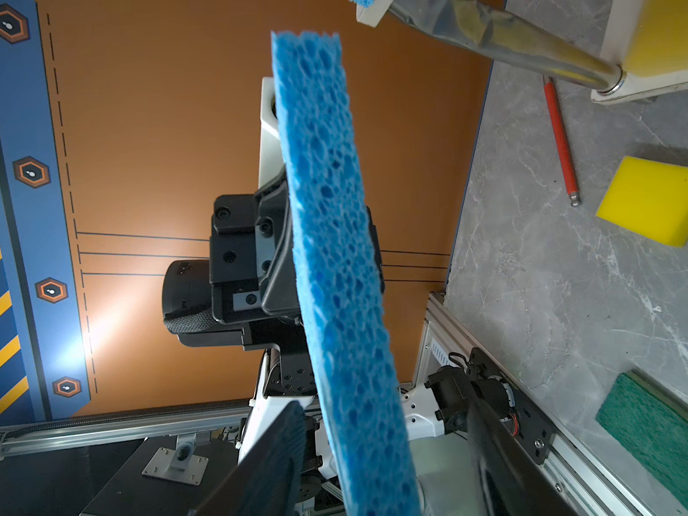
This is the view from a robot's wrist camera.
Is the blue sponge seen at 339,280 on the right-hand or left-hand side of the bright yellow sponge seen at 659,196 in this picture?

left

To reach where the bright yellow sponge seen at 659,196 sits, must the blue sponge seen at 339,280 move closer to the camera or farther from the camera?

farther

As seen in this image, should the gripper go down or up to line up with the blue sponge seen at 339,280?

up

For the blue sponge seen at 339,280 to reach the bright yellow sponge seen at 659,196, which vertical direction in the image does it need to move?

up

